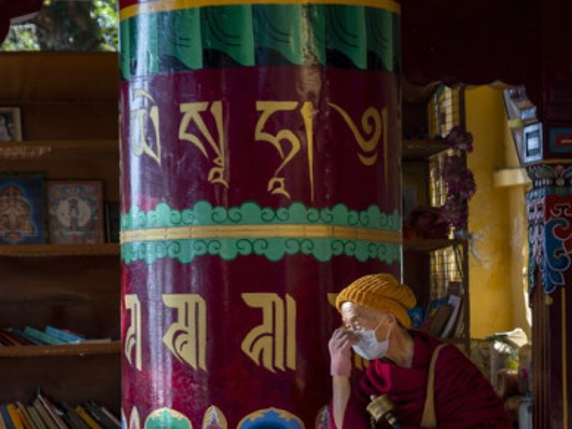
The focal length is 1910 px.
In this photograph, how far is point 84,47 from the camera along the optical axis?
1544cm

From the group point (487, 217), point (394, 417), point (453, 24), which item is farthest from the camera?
point (487, 217)

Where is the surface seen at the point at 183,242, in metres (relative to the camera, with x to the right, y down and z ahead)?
(-0.32, 0.09, 5.88)

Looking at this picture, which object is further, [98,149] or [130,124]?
[98,149]

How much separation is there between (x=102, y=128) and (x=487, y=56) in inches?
75.8

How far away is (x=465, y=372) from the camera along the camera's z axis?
5.91m

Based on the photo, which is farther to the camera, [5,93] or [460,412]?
[5,93]

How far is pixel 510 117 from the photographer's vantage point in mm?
9414

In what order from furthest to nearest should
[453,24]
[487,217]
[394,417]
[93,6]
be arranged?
[93,6] > [487,217] > [453,24] > [394,417]

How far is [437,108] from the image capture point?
32.3ft

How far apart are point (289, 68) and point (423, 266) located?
3958 mm

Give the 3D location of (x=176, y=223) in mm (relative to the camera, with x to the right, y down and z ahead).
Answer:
(-339, 27, 5892)

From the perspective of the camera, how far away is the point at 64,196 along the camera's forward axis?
919cm

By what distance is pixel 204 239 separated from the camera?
19.2 feet

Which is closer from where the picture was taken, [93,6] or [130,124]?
[130,124]

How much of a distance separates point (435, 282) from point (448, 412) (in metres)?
3.84

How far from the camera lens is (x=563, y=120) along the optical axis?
29.6 feet

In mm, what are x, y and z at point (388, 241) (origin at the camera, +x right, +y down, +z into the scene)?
(328, 85, 6091)

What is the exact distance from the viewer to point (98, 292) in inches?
367

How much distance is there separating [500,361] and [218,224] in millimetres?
4386

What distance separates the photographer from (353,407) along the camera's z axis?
5759 mm

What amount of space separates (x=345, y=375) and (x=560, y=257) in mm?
3456

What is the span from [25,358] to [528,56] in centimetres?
281
